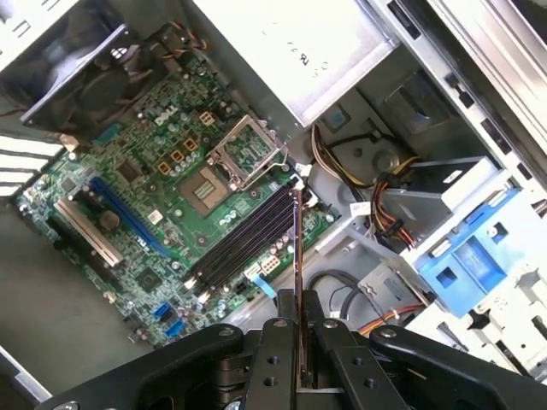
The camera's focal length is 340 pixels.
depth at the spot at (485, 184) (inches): 8.6
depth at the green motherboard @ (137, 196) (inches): 14.0
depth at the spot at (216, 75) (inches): 13.9
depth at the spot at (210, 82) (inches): 13.7
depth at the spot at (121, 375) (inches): 3.3
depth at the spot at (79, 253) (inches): 14.0
